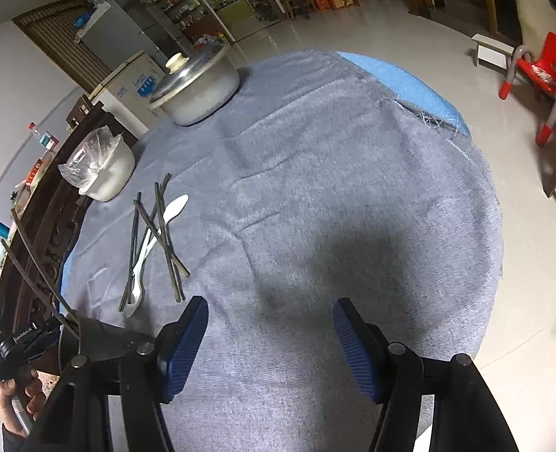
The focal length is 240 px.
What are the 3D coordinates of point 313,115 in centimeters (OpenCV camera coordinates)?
(4.9, -15.0, 30.3)

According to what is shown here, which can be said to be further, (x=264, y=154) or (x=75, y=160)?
(x=75, y=160)

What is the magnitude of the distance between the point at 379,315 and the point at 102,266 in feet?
1.546

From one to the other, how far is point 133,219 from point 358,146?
1.236 ft

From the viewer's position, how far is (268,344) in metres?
0.185

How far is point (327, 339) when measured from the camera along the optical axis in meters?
0.168

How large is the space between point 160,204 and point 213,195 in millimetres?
116

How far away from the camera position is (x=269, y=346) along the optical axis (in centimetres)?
18.3

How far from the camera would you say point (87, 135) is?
0.433 m

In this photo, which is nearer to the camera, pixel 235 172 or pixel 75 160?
pixel 235 172

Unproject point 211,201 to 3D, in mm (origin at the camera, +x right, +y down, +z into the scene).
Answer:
(-85, -32, 305)

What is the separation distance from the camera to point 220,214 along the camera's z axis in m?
0.284

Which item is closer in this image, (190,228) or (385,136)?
(385,136)

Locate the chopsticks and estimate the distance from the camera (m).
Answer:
[155,234], 0.322 m

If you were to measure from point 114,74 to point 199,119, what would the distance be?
168.0 centimetres

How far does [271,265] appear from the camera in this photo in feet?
0.725

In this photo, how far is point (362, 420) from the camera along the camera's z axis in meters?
0.124

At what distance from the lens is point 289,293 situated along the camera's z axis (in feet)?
0.657
